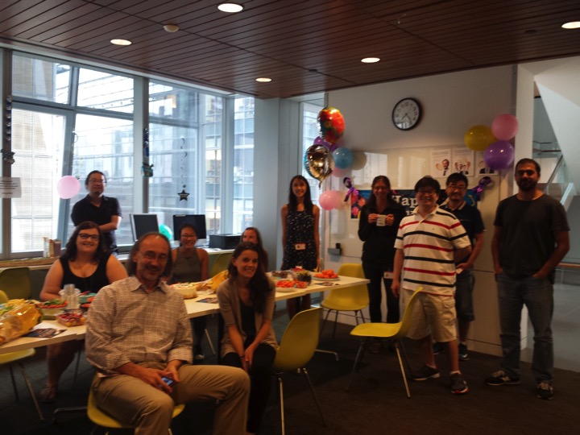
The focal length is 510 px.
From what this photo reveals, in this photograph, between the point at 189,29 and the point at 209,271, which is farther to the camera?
the point at 209,271

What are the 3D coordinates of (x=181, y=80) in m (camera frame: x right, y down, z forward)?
(-1.31, -1.65, 6.20)

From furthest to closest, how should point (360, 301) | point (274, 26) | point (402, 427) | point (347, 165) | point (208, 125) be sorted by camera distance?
point (208, 125), point (347, 165), point (360, 301), point (274, 26), point (402, 427)

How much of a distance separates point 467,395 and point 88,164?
5.25 m

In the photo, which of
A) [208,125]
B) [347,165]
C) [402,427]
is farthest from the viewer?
[208,125]

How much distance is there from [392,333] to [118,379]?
2103 millimetres

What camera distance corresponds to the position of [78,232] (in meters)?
3.56

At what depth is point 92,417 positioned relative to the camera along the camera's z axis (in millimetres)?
2400

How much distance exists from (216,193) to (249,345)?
17.3ft

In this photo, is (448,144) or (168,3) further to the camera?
(448,144)

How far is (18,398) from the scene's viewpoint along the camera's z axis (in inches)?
148

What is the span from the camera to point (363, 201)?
20.2 feet

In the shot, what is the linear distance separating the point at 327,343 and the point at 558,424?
239 cm

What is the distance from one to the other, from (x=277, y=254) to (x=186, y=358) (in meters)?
4.46

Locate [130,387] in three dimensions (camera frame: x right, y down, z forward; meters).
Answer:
(-0.75, 0.81, 2.42)

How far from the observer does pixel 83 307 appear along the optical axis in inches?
121

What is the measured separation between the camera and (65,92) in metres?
6.41

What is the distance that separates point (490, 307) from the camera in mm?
5168

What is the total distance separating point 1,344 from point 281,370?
1554 mm

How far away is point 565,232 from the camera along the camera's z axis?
3.78 m

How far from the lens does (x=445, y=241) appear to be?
13.1ft

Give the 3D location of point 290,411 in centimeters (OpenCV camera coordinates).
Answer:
(0, 138, 365)

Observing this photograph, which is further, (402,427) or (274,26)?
(274,26)
